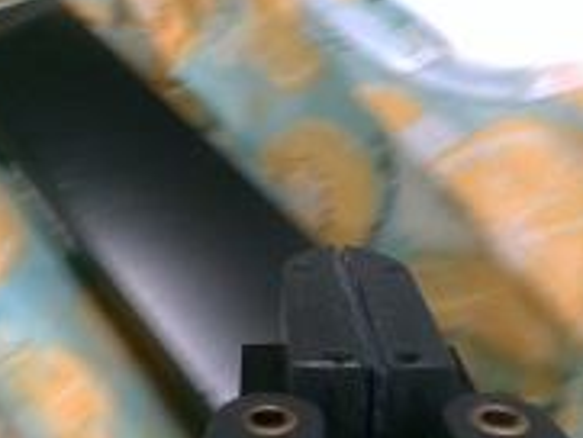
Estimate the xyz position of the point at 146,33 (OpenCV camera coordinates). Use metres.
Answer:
(-0.050, -0.063, 0.243)

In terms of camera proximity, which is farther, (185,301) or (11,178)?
(11,178)

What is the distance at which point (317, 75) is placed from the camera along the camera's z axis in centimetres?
19.7

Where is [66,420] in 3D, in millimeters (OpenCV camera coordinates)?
(-51, 45, 154)

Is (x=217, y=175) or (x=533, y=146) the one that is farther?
(x=217, y=175)

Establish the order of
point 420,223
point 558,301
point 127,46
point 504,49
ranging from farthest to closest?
point 504,49 → point 127,46 → point 420,223 → point 558,301

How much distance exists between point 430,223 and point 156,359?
73 millimetres

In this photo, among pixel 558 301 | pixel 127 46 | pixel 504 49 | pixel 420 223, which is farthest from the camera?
pixel 504 49

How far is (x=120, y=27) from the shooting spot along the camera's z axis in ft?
0.81

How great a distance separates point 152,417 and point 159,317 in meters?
0.02

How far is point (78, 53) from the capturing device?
22.4 cm

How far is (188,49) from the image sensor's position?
23.7 cm

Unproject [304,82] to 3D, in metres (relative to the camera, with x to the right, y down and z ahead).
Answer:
(0.004, -0.039, 0.204)

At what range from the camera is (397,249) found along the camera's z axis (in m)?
0.18

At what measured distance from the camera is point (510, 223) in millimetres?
155

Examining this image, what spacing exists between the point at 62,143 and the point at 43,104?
0.062ft

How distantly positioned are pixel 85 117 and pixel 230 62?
51 millimetres

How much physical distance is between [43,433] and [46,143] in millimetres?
81

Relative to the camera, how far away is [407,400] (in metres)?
0.08

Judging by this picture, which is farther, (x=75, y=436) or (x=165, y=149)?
(x=165, y=149)

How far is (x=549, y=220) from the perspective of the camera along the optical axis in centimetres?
15.3

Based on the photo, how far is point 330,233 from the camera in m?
0.20

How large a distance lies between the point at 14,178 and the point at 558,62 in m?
0.26
